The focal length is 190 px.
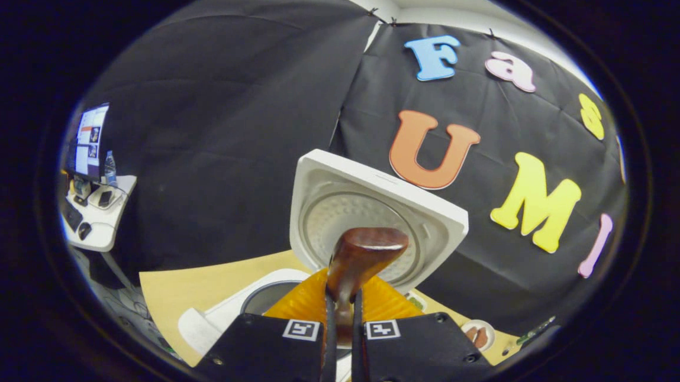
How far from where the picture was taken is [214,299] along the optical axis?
288 millimetres

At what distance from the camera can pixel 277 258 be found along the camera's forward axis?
517mm

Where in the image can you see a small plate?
[479, 334]

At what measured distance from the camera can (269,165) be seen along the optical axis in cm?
79.1

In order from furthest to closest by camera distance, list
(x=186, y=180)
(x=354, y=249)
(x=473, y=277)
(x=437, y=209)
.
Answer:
(x=186, y=180) > (x=473, y=277) > (x=437, y=209) > (x=354, y=249)

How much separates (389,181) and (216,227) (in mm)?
954

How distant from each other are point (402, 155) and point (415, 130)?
12.5 cm

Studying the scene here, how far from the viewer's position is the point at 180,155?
2.005ft

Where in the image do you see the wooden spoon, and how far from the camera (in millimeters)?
(357,262), 77 millimeters

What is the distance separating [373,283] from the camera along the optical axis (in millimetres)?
111

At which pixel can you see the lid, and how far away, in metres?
(375, 214), 0.202 metres

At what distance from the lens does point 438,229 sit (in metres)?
0.173

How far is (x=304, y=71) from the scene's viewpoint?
0.672 meters

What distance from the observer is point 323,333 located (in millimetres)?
58

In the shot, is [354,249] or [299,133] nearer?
[354,249]

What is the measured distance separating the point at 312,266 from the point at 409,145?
601 millimetres

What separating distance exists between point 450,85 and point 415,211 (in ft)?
2.407

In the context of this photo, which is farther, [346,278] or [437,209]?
[437,209]

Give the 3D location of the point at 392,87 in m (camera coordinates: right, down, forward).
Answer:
(0.213, -0.480, 0.653)

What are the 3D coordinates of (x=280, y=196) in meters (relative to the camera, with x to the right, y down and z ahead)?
(-0.279, 0.029, 0.862)
